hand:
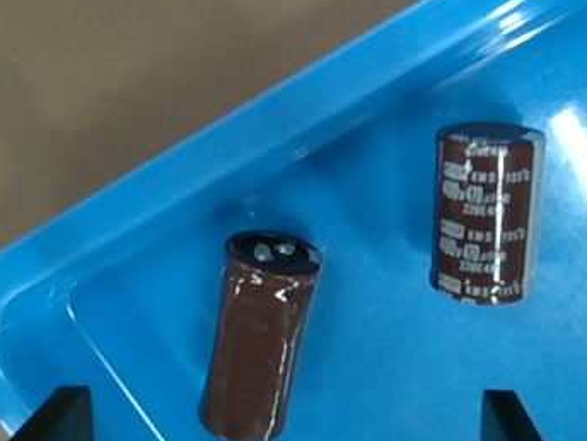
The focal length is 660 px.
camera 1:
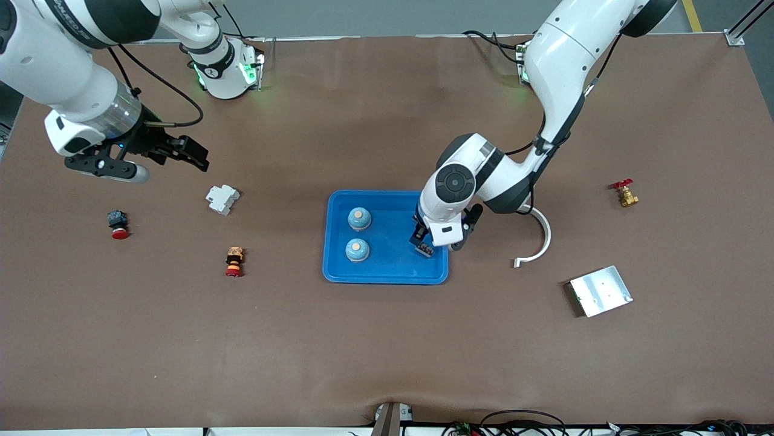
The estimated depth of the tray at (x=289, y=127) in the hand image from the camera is 167 mm.
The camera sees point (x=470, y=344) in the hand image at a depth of 215 mm.
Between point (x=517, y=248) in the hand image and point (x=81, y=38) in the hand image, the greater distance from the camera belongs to point (x=81, y=38) in the hand image.
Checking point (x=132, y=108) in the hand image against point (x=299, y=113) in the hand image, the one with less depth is point (x=299, y=113) in the hand image.
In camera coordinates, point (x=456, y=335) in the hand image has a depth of 215 mm.
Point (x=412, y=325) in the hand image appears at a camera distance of 216 mm.
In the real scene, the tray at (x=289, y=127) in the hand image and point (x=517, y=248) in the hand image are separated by 69 mm, point to point.
